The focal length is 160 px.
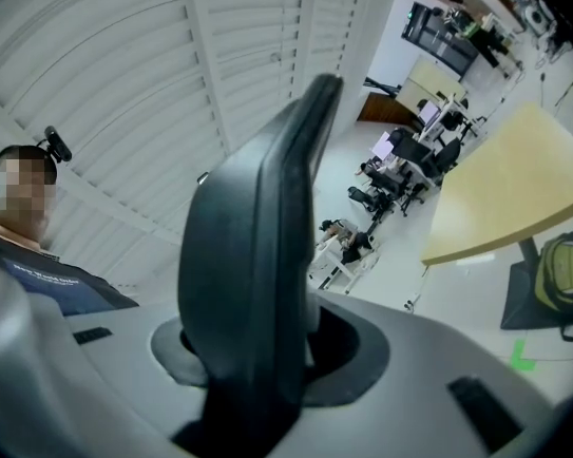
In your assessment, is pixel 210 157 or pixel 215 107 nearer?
pixel 215 107

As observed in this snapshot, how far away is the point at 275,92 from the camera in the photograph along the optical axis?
2.014 meters

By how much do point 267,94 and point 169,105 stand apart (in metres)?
1.499

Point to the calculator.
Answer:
[262,222]

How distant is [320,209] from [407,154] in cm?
226.8

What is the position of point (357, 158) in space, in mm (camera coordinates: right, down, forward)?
(2200, -2086, 4441)

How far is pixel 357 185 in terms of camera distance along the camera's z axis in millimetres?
4135

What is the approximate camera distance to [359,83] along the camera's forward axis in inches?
124.58

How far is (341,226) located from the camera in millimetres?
3012

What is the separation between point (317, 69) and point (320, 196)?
2789mm

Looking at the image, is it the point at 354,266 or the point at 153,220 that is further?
the point at 354,266

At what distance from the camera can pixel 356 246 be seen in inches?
117.74

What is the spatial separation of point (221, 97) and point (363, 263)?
304.7 centimetres

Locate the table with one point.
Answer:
[509, 186]

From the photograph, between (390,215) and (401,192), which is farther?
(390,215)

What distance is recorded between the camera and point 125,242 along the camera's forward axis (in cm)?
189.5

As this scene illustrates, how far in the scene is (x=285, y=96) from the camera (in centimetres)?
223.6

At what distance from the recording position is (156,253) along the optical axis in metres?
2.752

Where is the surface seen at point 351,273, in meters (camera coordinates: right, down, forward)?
(1.069, 0.738, 2.531)
